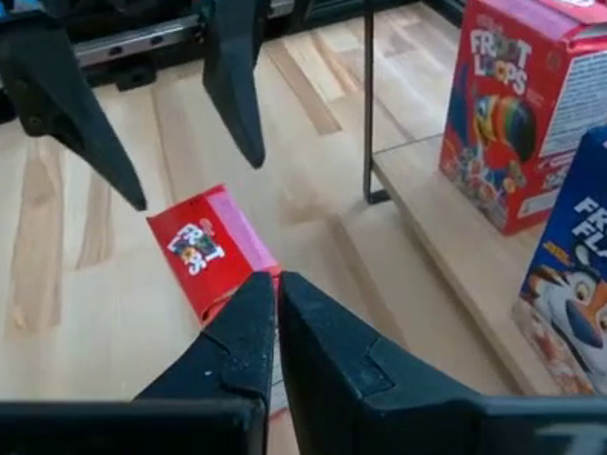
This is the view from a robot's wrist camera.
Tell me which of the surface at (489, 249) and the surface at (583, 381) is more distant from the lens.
the surface at (489, 249)

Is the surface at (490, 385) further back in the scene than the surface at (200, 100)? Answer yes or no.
no

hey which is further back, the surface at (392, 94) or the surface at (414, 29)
the surface at (414, 29)

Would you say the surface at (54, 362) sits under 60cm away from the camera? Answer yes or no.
yes

